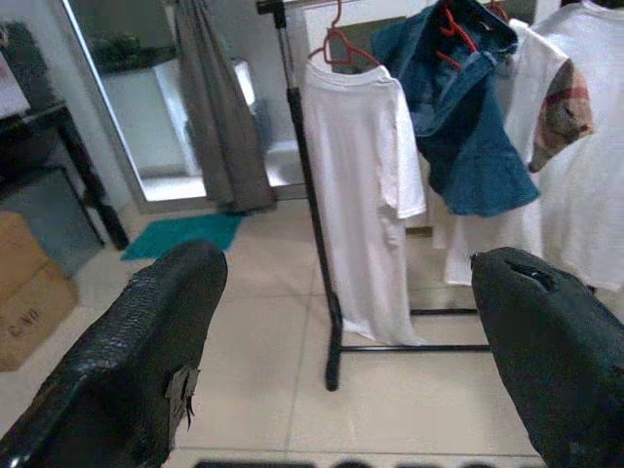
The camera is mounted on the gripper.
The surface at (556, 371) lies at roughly 6.9 centimetres from the camera.
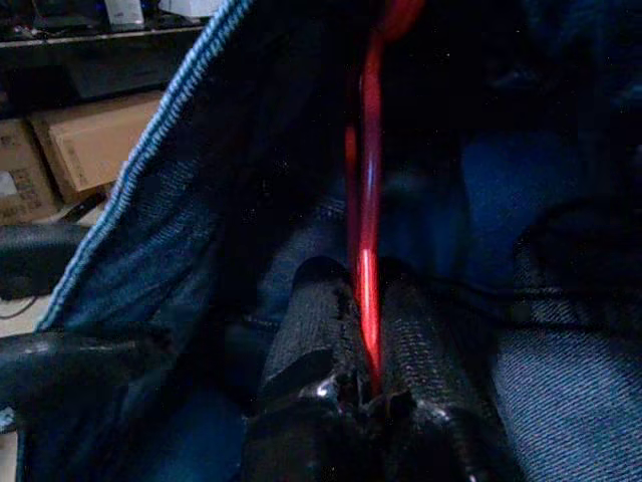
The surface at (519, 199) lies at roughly 11.5 centimetres from the camera.
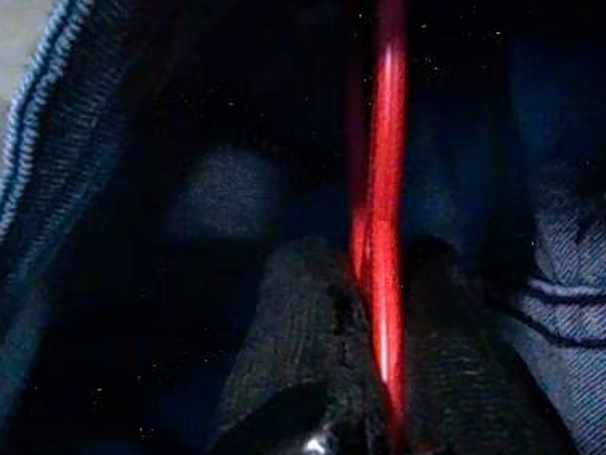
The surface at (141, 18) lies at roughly 7.0 centimetres from the camera.
